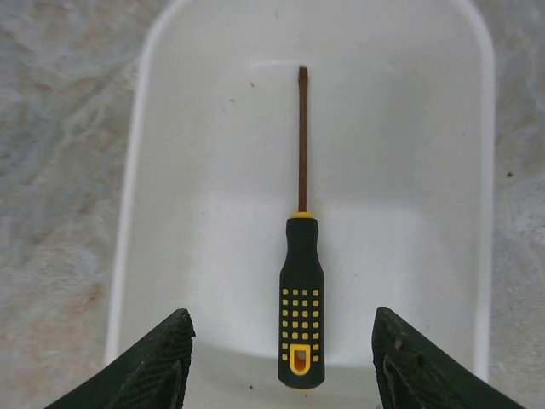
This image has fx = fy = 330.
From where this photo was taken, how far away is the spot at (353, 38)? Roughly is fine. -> 19 centimetres
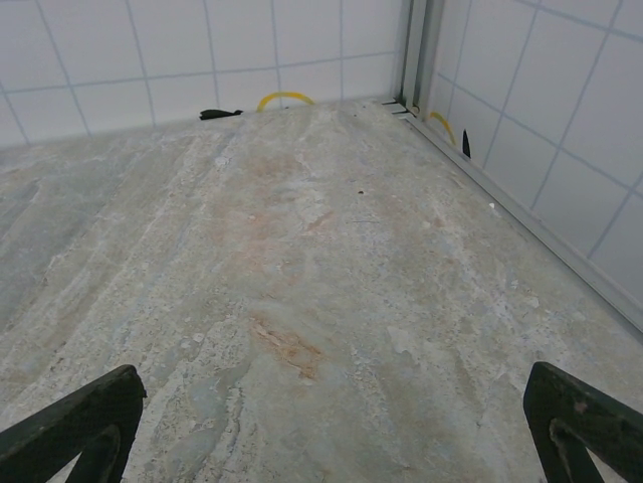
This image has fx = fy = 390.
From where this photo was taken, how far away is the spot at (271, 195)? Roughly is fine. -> 32 centimetres
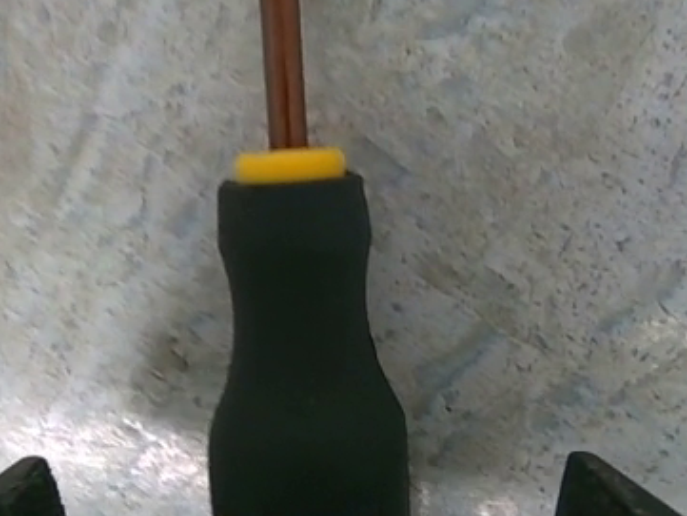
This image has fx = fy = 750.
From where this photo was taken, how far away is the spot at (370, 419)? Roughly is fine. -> 9 centimetres
